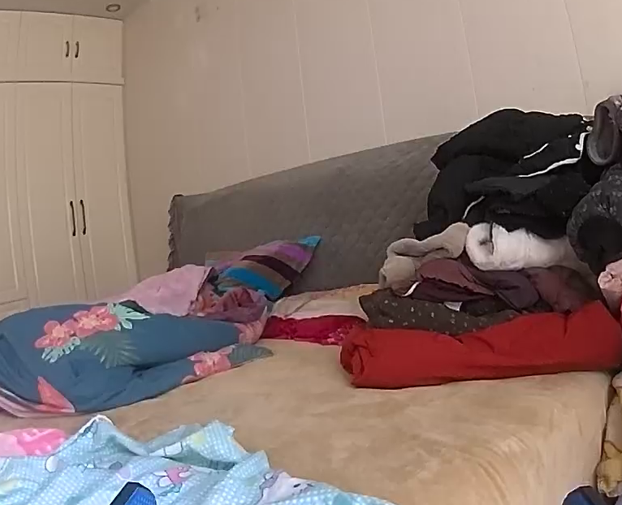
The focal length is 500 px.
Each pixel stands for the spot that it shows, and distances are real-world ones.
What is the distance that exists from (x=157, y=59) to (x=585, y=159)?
9.218 ft

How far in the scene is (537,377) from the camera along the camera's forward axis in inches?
29.57

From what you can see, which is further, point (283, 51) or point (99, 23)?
point (99, 23)

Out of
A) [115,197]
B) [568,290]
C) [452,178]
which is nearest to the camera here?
[568,290]

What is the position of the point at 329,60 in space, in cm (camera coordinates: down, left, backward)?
(-86.5, -6.4, -211.8)

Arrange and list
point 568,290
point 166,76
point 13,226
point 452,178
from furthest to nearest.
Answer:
point 166,76
point 13,226
point 452,178
point 568,290

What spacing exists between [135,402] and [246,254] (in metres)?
0.992

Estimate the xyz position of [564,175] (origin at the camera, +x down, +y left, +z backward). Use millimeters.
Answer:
(-174, -499, -906)

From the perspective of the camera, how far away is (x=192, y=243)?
2.419 m

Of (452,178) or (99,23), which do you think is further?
(99,23)

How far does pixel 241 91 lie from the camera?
2489mm

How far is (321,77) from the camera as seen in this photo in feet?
7.042

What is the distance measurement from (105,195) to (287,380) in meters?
2.572

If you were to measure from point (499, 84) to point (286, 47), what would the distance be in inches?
42.42

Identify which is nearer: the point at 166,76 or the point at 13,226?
the point at 13,226

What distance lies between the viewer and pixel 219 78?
8.502 feet

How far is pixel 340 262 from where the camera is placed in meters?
1.792

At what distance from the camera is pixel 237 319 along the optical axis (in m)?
1.435

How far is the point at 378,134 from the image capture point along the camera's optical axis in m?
1.979

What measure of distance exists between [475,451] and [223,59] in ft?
8.246

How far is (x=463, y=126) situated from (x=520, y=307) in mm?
1029

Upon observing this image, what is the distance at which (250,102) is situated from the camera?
8.015 ft

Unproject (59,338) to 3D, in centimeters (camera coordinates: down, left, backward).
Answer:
(17.6, 60.1, -106.8)
